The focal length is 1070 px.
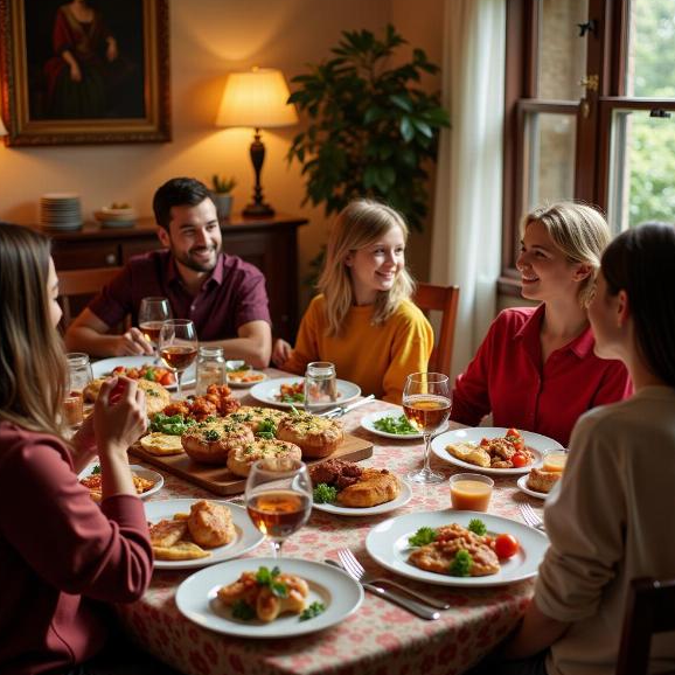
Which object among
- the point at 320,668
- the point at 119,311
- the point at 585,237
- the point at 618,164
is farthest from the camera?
the point at 618,164

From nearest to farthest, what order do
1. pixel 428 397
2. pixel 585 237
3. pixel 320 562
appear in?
pixel 320 562
pixel 428 397
pixel 585 237

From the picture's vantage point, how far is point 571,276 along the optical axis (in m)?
2.62

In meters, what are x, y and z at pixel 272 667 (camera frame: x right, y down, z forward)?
(-0.09, 0.46, 1.49)

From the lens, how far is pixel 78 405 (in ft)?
7.93

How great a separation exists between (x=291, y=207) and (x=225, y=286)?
2004mm

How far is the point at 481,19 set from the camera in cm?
463

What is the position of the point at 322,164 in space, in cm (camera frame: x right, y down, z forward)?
(-7, -79, 488)

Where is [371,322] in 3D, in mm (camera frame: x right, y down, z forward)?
(102, -43, 3164)

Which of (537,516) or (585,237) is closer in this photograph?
(537,516)

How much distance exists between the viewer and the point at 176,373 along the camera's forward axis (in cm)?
281

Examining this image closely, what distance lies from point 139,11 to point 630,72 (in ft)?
7.23

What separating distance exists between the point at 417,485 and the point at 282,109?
318cm

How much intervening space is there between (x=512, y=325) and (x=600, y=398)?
0.35 m

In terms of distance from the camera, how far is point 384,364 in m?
3.15

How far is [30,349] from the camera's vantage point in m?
1.62

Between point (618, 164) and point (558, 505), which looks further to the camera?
point (618, 164)

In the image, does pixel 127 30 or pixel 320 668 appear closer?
pixel 320 668

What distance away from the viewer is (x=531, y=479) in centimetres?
211

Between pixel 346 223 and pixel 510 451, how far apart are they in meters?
1.15

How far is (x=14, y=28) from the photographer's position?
457 cm

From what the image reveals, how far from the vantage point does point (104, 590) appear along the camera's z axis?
160 cm

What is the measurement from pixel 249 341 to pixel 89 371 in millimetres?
840
